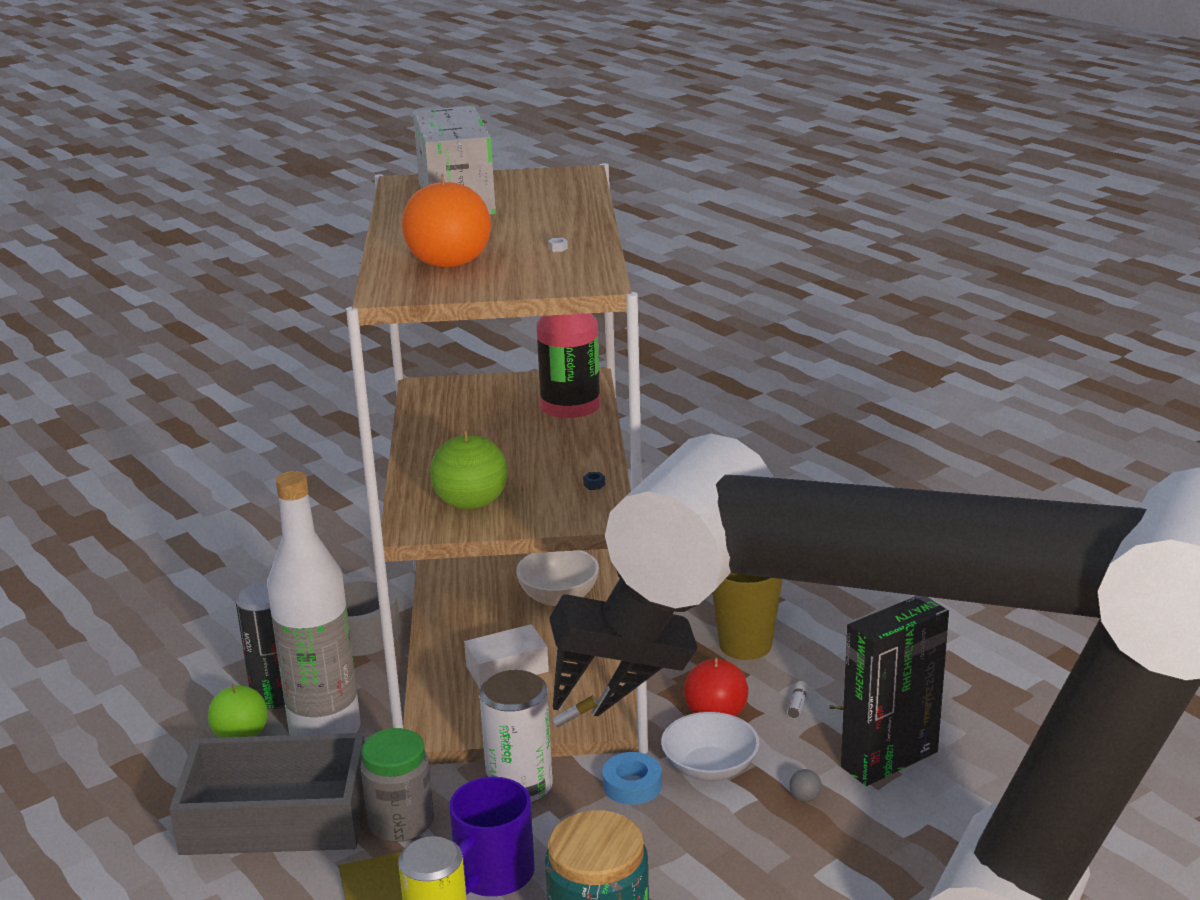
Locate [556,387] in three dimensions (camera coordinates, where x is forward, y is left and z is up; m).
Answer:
(1.752, 0.048, 0.068)

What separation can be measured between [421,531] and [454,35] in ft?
11.038

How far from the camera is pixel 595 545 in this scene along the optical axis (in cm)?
154.2

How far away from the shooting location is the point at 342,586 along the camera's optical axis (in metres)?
1.629

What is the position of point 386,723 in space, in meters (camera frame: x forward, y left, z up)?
(1.713, 0.228, -0.293)

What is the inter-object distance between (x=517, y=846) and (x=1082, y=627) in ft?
2.453

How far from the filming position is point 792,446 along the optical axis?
2259 mm

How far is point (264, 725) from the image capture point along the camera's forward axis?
1.687 m

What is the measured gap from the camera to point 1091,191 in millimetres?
3213

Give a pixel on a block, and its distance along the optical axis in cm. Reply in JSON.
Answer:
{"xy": [506, 653], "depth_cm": 173.6}

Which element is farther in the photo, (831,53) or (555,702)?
(831,53)

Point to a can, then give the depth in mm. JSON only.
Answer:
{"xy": [517, 730], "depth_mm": 1540}

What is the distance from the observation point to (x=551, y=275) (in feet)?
4.835

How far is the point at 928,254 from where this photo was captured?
9.593ft

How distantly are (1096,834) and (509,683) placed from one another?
23.03 inches

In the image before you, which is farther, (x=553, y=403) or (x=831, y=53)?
(x=831, y=53)

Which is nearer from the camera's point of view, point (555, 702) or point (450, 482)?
point (555, 702)

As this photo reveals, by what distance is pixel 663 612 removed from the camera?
53.86 inches

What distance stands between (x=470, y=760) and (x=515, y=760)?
10.8cm
